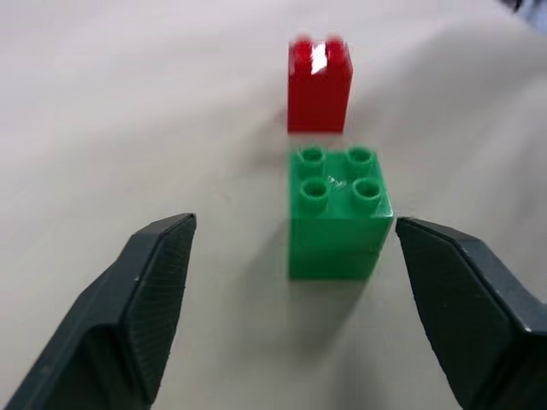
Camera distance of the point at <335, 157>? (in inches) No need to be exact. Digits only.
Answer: 5
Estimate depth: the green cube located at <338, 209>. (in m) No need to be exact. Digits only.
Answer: 0.11
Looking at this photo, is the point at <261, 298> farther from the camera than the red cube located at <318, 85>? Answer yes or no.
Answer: no
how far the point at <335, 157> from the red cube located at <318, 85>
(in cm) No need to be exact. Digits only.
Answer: 7
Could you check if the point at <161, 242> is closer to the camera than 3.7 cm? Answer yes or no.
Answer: no
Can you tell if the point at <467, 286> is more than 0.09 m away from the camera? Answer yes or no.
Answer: no
